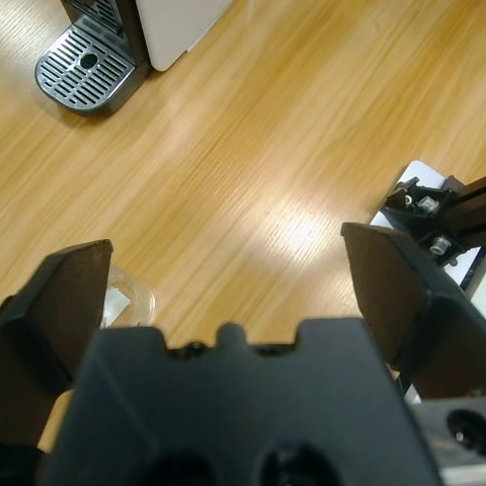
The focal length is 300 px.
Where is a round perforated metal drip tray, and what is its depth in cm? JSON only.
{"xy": [79, 73], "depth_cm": 29.9}
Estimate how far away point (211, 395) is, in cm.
4.7
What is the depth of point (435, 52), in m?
0.35
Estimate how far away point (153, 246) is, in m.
0.31
